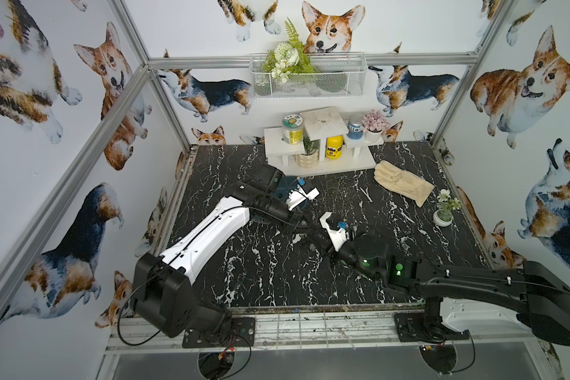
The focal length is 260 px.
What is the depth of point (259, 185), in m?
0.640
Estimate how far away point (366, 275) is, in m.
0.602
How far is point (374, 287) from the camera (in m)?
0.835
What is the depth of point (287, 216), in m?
0.671
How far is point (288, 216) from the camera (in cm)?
67.0
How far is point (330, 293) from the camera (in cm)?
82.4
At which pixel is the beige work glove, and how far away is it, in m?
(410, 186), 1.084 m
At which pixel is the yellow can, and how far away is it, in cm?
(335, 144), 109.5 cm
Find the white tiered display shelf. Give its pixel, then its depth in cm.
(324, 147), 109.8 cm
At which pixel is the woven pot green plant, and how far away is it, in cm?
(309, 159), 108.1 cm
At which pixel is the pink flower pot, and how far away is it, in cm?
(373, 125), 94.6 cm
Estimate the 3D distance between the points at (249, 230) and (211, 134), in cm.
52.5
